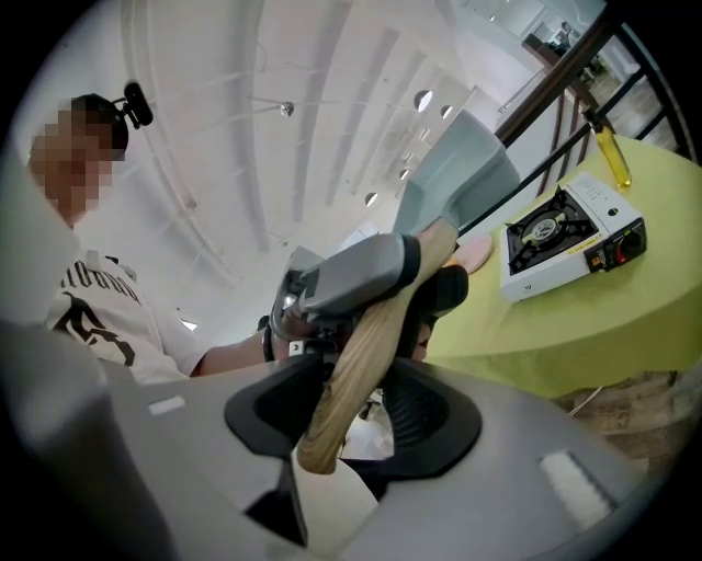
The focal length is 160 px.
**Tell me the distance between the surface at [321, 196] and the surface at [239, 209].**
Approximately 283.6 cm.

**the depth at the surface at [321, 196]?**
Roughly 501.1 cm.

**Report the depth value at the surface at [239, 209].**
Looks like 276.9 cm.

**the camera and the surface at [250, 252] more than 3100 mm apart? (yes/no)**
yes

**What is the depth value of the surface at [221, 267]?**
The camera is 294.3 cm from the surface at [221, 267].

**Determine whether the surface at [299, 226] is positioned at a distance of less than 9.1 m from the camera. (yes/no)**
yes

